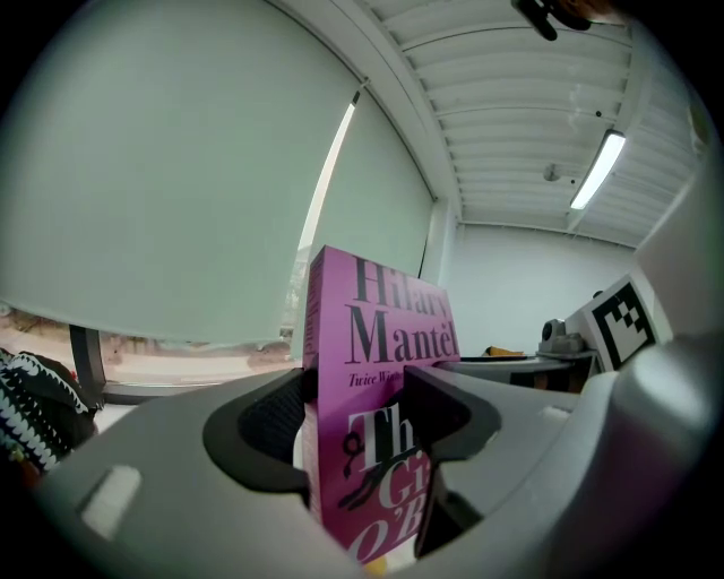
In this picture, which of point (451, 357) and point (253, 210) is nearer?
point (451, 357)

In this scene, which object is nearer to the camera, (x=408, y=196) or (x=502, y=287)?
(x=408, y=196)

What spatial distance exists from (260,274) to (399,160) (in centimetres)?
149.8

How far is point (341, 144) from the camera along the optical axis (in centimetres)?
79.2

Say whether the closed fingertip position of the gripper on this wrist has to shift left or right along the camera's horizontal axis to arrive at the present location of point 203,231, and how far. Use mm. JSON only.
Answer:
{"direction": "left", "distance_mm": 509}

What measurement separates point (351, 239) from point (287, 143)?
1.956 ft

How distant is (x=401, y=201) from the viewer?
4.653 feet

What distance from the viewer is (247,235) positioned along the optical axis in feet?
1.830

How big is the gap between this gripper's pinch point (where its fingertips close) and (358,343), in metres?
0.026

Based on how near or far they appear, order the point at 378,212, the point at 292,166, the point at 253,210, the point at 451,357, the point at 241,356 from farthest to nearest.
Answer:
1. the point at 378,212
2. the point at 241,356
3. the point at 292,166
4. the point at 253,210
5. the point at 451,357

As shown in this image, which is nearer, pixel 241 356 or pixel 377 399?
pixel 377 399

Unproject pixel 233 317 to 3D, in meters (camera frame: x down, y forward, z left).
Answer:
(0.118, 0.560, 0.458)

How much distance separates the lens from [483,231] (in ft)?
8.441

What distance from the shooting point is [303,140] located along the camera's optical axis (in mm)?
634

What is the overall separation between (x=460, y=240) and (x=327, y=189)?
290.2cm

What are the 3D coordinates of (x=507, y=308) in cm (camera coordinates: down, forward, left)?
(35.8, 222.0, -246.6)

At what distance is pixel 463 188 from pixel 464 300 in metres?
1.813

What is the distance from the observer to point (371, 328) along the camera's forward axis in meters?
0.101

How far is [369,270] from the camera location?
4.46 inches

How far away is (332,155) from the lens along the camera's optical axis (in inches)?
30.26

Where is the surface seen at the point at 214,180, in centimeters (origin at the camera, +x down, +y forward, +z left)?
(-35.9, 42.2, 47.7)

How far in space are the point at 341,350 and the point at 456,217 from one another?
336.4cm

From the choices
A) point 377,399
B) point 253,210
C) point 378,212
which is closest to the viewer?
point 377,399

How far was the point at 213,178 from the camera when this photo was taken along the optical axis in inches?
16.42

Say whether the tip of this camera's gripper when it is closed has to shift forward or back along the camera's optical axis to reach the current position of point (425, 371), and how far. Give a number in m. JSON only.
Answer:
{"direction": "back", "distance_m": 0.031}

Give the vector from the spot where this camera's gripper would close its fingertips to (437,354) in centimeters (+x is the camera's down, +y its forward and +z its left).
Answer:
(-0.2, 0.6, -5.3)

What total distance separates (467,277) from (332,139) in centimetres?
288.9
